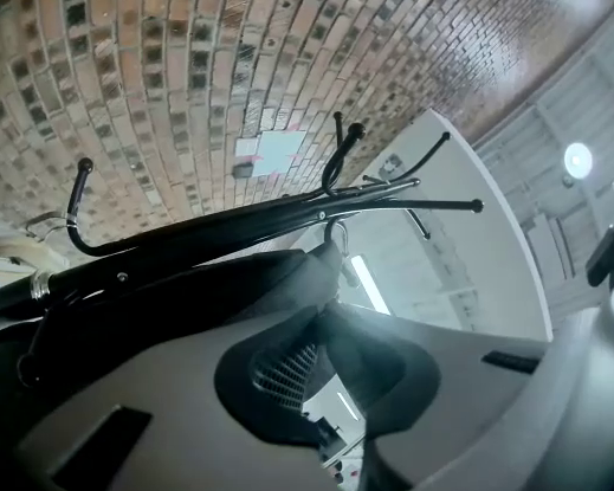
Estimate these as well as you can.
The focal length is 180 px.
What's the range from the camera to point (x=187, y=73)?
Options: 29.0 cm | 14.1 cm
-> 29.0 cm
What's the range from the camera to point (x=207, y=107)?
Options: 79.6 cm | 41.5 cm
-> 41.5 cm
What's the range from the camera to point (x=454, y=239)?
Options: 54.4 cm | 111.1 cm
-> 111.1 cm
What's the range from the camera to point (x=430, y=131)?
Options: 20.7 cm | 42.9 cm | 88.9 cm
-> 88.9 cm
What's the range from the camera to point (x=448, y=257)?
Options: 1114.7 cm | 280.8 cm | 140.9 cm | 559.5 cm
-> 140.9 cm
What's the range from the camera to point (x=392, y=267)?
Options: 203.1 cm | 143.6 cm | 406.4 cm | 287.3 cm
-> 203.1 cm
Point (x=457, y=149) is how far from the camera?
Options: 50.6 cm | 80.2 cm
-> 80.2 cm
Find the distance between point (x=187, y=73) and point (x=430, y=131).
Options: 261.0 cm | 68.4 cm | 133.6 cm
-> 133.6 cm
